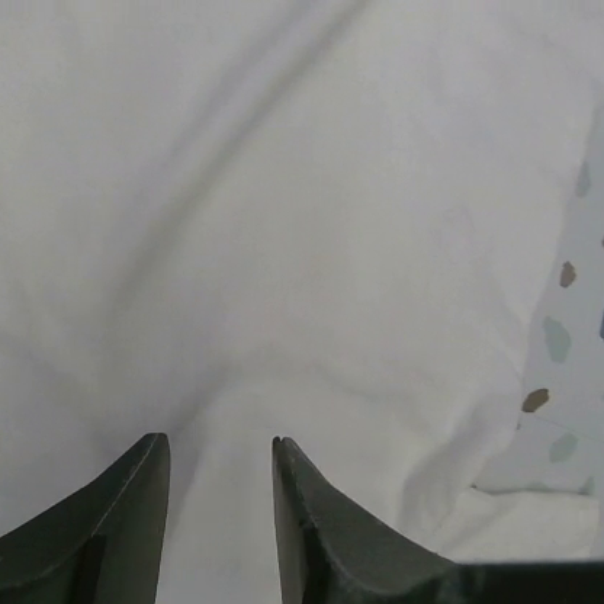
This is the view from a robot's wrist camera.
Input: How far must the fingertips go to be at the cloth at <82, 225>? Tell me briefly.
Output: Looks like 7.9 cm.
